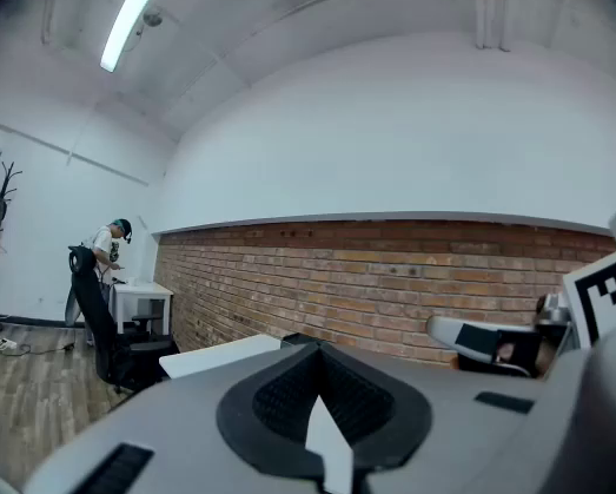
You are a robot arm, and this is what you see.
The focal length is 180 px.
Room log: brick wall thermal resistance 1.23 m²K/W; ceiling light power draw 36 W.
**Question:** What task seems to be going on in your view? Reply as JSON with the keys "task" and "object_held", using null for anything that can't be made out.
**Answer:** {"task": null, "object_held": null}

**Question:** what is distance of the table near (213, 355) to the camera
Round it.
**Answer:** Roughly 64 cm.

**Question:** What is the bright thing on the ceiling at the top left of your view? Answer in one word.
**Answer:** Light

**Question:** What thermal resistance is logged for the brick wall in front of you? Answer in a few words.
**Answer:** 1.23 m²K/W

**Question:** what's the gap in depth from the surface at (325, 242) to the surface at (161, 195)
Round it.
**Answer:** Roughly 128 cm.

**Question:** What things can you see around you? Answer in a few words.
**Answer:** Person, white table, chair, brick wall, ceiling light, black-and-white marker

